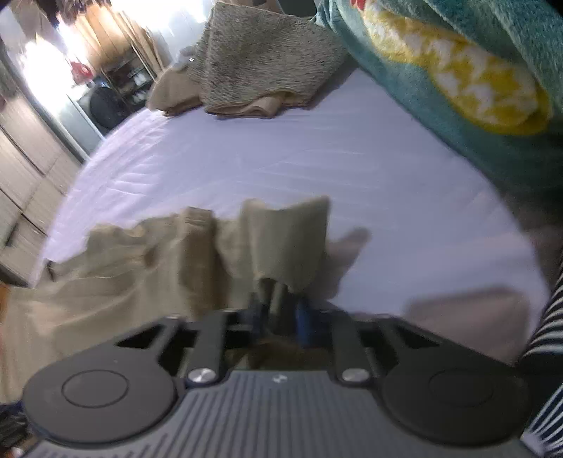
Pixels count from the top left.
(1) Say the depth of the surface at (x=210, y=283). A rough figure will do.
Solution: 0.15 metres
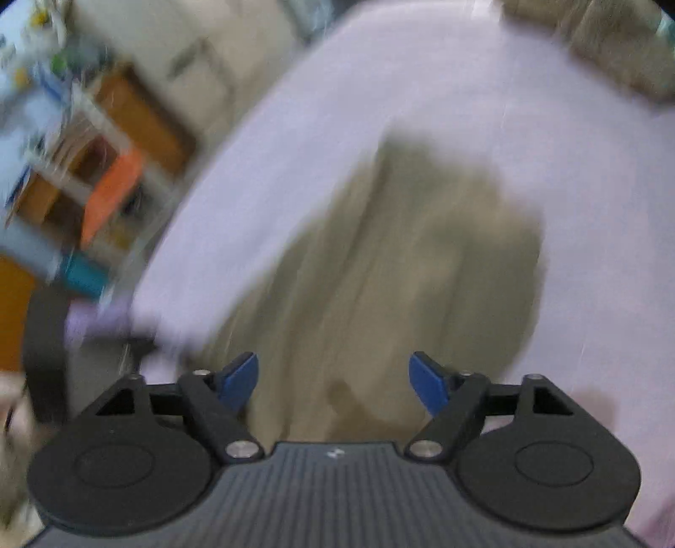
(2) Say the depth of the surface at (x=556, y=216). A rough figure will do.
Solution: 0.22 metres
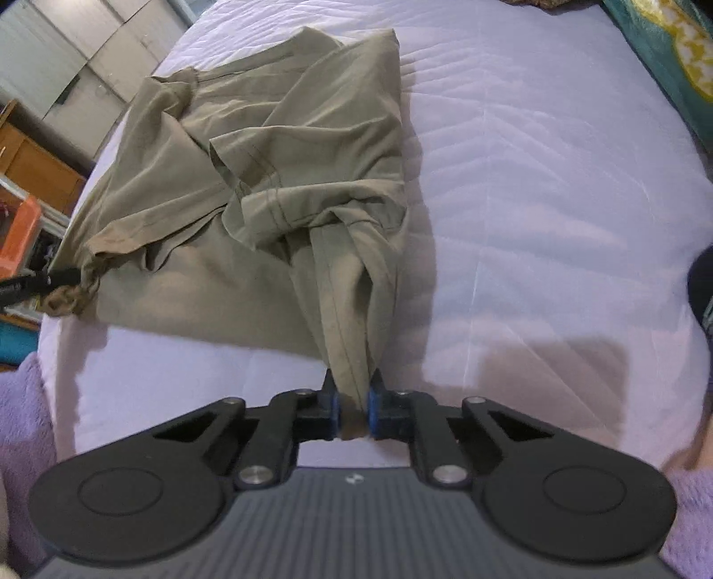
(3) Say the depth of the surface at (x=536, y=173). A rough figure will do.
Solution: 0.19 metres
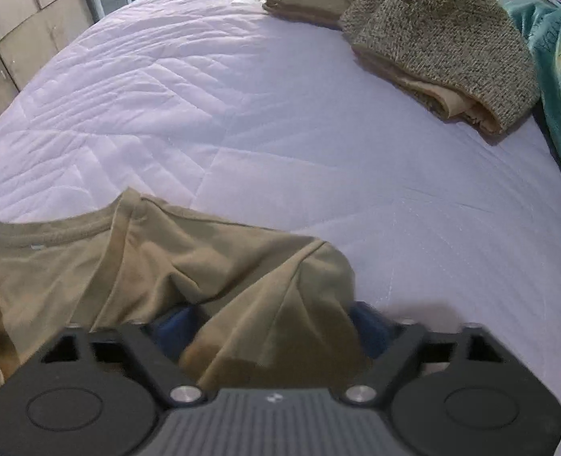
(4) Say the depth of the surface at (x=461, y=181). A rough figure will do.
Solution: 0.19 metres
